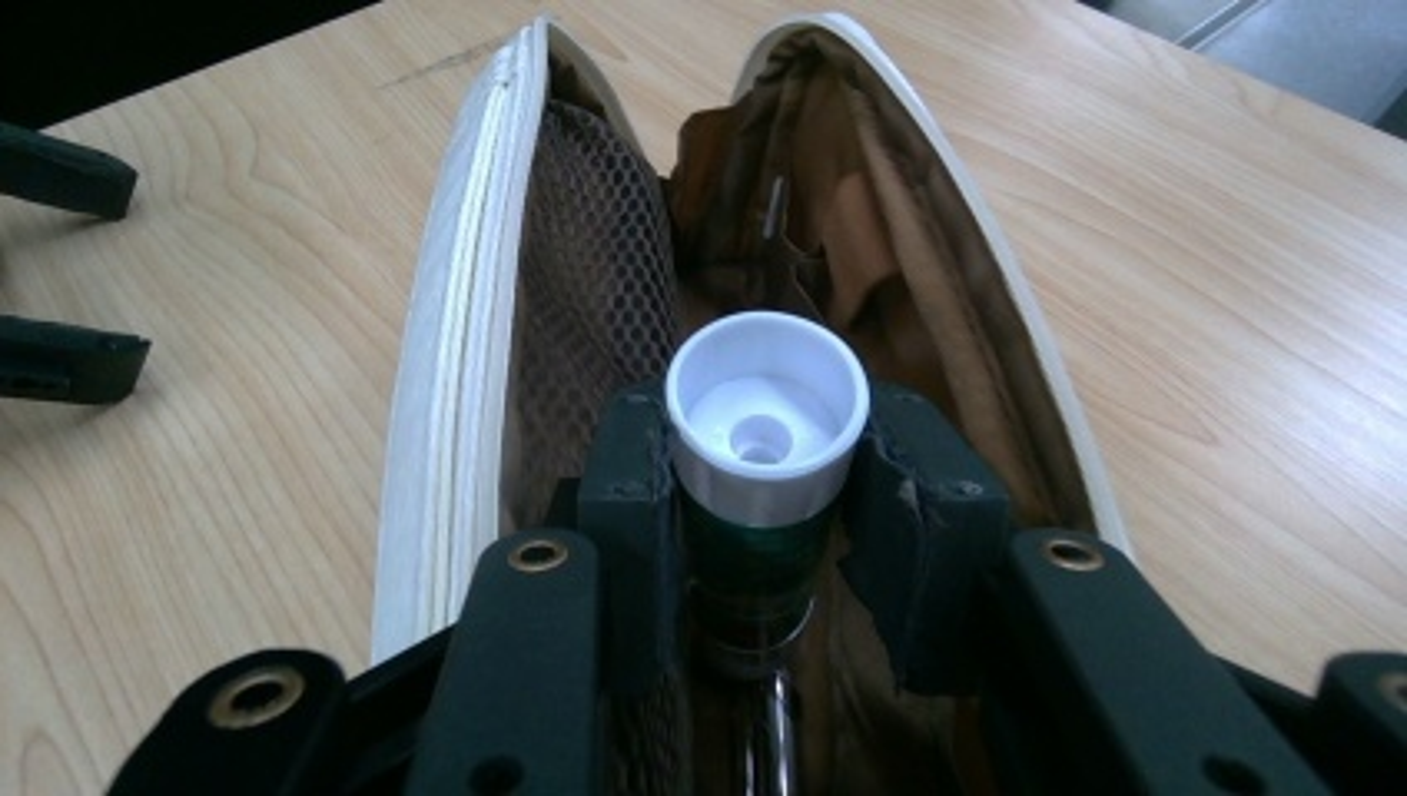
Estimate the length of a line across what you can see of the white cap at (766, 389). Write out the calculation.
Actual size ~ 2.7 cm
Edges: (766, 313), (766, 525)
Apparent size = 525 - 313 = 212 px
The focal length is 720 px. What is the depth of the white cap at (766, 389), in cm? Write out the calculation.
Depth = focal length * actual size / apparent size = 720 * 2.7 / 212 = 9.2 cm
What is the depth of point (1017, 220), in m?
0.262
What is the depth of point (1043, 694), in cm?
6.0
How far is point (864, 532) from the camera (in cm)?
8.7
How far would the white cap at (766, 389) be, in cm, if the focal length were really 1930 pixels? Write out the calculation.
Depth = focal length * actual size / apparent size = 1930 * 2.7 / 212 = 24.6 cm
